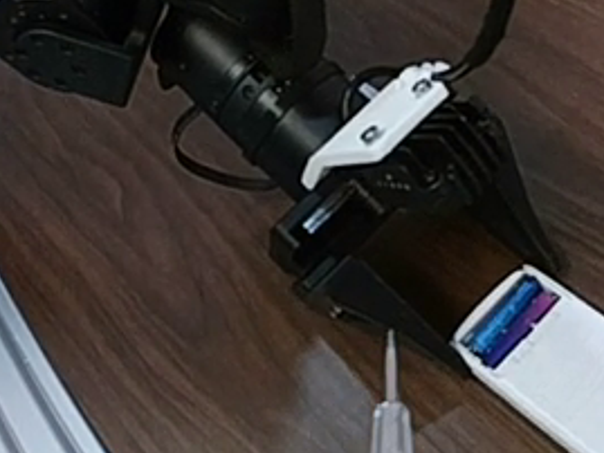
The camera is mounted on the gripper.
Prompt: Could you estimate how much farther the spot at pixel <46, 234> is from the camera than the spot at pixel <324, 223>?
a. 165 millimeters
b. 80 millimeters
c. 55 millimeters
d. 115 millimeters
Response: a. 165 millimeters

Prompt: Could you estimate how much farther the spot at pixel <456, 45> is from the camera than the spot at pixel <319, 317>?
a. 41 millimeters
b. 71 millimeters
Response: b. 71 millimeters

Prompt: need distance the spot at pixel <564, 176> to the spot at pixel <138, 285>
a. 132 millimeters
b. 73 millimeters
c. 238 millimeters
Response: c. 238 millimeters

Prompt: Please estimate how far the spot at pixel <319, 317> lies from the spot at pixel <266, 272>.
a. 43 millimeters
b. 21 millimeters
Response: a. 43 millimeters

